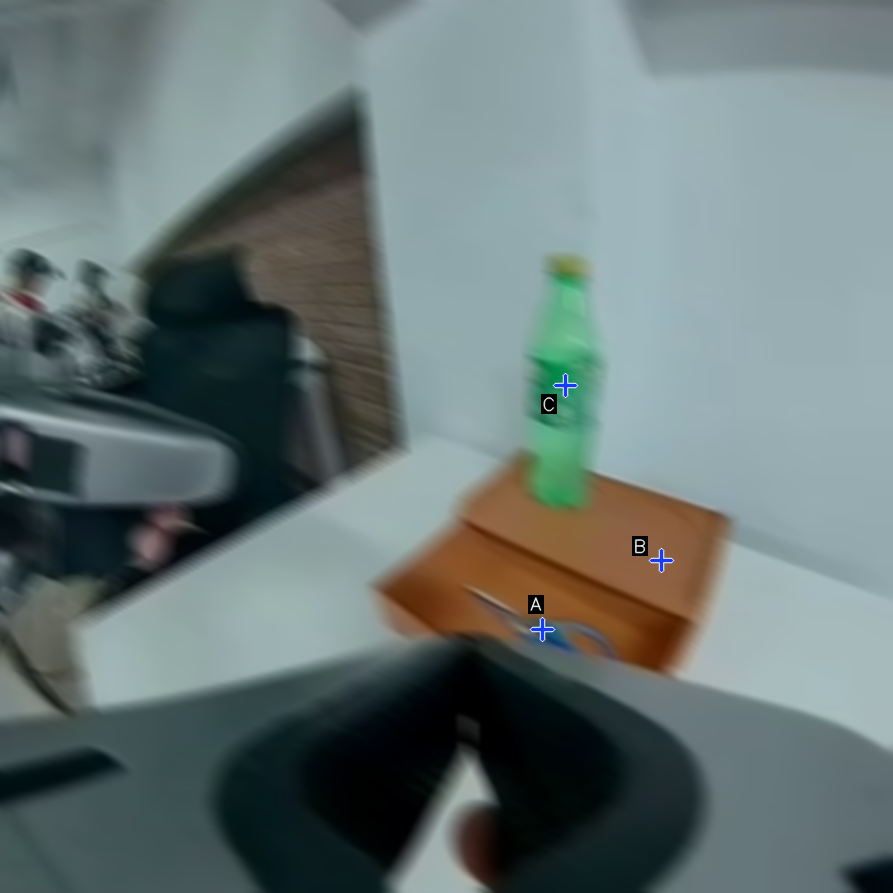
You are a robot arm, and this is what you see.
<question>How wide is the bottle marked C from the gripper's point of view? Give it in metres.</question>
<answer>0.057 m</answer>
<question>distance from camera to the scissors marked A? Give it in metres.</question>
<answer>0.334 m</answer>
